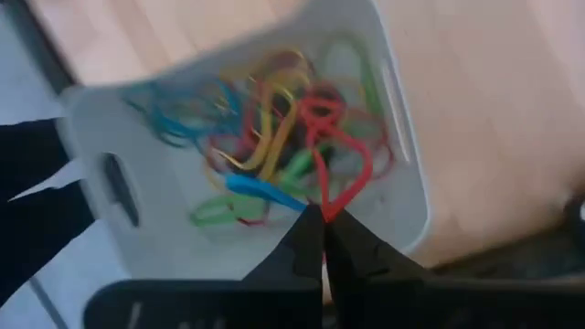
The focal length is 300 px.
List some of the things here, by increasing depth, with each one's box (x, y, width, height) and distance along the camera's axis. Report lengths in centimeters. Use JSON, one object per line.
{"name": "yellow rubber band", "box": [258, 85, 39, 95], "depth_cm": 19.1}
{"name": "green rubber band", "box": [279, 143, 50, 40], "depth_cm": 19.4}
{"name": "green rubber band", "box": [315, 32, 69, 85], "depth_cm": 21.0}
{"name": "yellow rubber band", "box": [221, 48, 89, 34], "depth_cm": 22.0}
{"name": "white plastic bin", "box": [60, 0, 370, 279], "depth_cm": 25.2}
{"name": "yellow rubber band", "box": [204, 158, 23, 33], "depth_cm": 25.6}
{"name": "green rubber band", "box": [189, 194, 76, 33], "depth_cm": 26.0}

